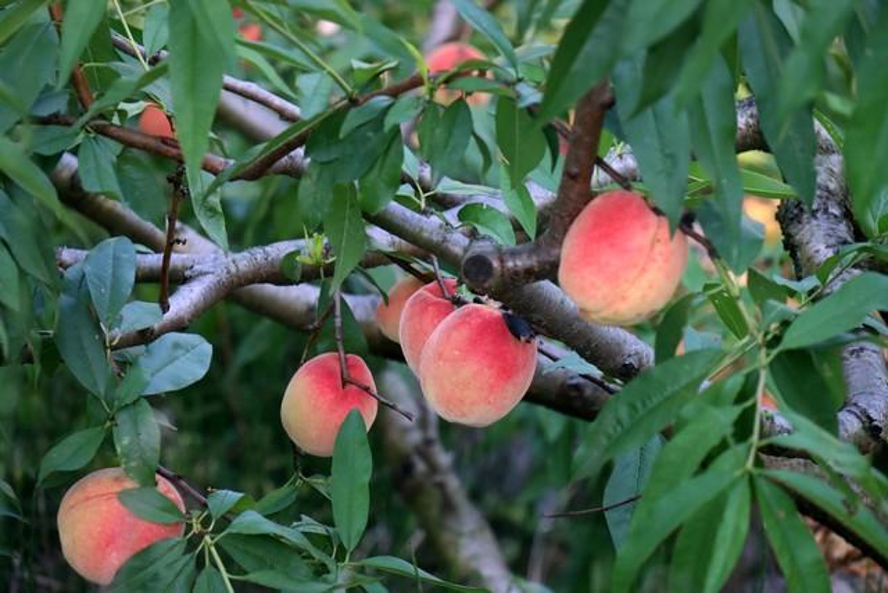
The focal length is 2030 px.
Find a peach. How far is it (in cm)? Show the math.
Position in the image: (620, 260)
Edges: (611, 324), (630, 192)
Size in the image = √((630 − 611)² + (324 − 192)²) = 133 px
Physical size ≈ 6.5 cm
Depth = focal length × physical size ÷ size in the image = 2030 × 6.5 ÷ 133 = 99.2 cm
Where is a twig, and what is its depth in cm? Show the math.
Position in the image: (171, 235)
Edges: (161, 310), (179, 165)
Size in the image = √((179 − 161)² + (310 − 165)²) = 146 px
Physical size ≈ 8.7 cm
Depth = focal length × physical size ÷ size in the image = 2030 × 8.7 ÷ 146 = 121.0 cm
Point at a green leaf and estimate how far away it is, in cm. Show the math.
Position in the image: (719, 165)
Edges: (716, 60), (736, 271)
Size in the image = √((736 − 716)² + (271 − 60)²) = 212 px
Physical size ≈ 9.8 cm
Depth = focal length × physical size ÷ size in the image = 2030 × 9.8 ÷ 212 = 93.8 cm
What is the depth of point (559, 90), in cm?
87.8
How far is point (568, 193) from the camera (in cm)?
100.4
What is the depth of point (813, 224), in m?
1.454
